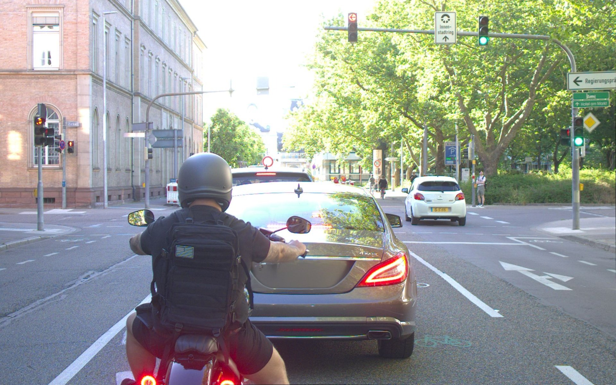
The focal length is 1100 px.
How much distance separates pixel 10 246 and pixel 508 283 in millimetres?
12053

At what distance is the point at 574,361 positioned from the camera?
9145 mm

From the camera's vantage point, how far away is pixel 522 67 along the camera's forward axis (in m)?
54.9

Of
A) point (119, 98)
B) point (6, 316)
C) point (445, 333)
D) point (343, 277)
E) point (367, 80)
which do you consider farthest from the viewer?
point (367, 80)

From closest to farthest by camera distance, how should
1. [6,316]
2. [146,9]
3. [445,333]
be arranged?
[445,333] → [6,316] → [146,9]

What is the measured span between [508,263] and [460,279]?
349cm

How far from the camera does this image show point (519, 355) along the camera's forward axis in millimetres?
9390

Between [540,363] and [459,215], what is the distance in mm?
23162

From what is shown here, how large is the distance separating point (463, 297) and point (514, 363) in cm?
480

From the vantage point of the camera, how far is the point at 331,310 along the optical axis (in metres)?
7.84

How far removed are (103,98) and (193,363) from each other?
150 ft

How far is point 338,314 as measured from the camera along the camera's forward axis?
785 cm

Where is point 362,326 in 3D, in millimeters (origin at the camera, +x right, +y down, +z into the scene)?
(406, 990, 7927)

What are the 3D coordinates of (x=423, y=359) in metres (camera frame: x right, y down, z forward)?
(0.97, 1.40, 9.08)

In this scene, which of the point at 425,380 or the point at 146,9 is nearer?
the point at 425,380

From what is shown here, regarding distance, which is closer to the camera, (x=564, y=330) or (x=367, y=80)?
(x=564, y=330)

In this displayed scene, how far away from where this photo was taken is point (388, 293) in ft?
26.2

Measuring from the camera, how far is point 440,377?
27.3 ft

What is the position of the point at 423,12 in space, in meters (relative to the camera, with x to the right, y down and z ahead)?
(5.68, -8.50, 53.38)

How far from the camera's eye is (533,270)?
17.8 meters

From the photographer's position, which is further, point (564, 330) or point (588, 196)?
point (588, 196)

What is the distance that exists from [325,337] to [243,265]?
126 inches

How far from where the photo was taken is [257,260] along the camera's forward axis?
5022mm
